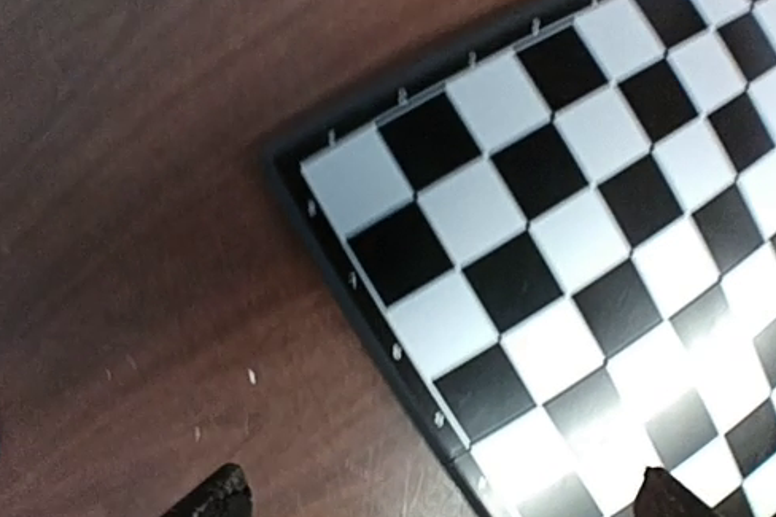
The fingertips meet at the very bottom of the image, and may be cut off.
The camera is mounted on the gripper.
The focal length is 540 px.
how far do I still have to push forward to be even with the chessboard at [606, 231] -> Roughly 12.4 centimetres
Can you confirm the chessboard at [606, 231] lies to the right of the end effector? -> Yes
